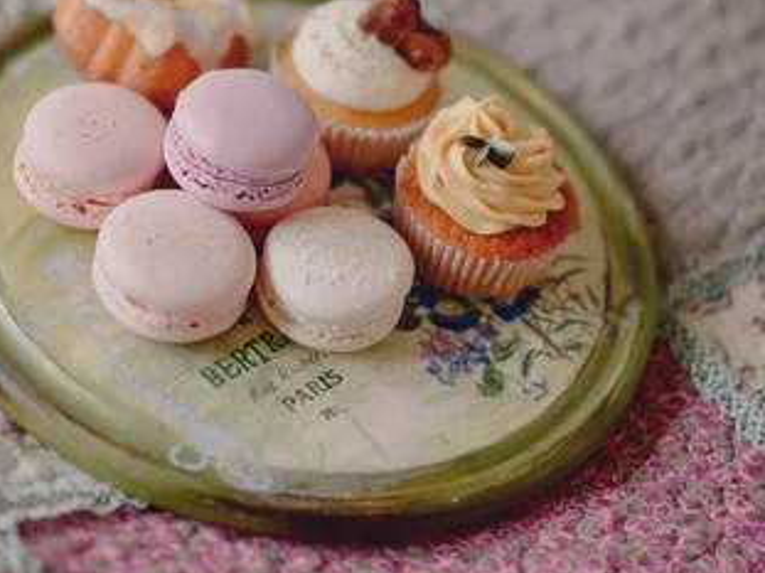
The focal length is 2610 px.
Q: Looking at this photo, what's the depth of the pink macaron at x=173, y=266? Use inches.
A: Approximately 26.8 in.
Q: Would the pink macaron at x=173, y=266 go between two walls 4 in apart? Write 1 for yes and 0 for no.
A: 1
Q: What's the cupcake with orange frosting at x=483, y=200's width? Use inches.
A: Approximately 1.9 in.
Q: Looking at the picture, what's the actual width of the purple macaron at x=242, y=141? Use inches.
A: Approximately 1.6 in.
